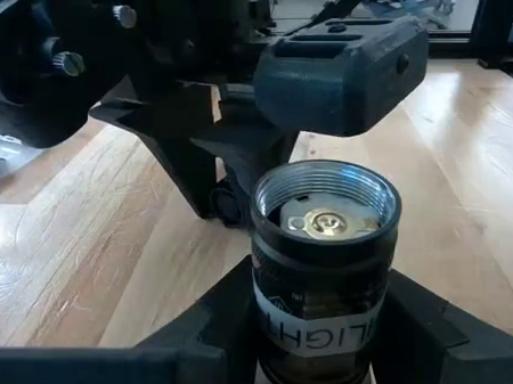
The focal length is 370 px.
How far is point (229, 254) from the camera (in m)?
0.190
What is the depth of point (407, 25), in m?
0.108
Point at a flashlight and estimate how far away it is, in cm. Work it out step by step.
Location: (327, 205)
Edge pixels: (254, 285), (385, 284)
Size in the image = √((385 − 254)² + (285 − 284)²) = 131 px
Real size ≈ 2.6 cm
Depth = focal length × real size ÷ size in the image = 370 × 2.6 ÷ 131 = 7.3 cm
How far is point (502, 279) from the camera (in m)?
0.174
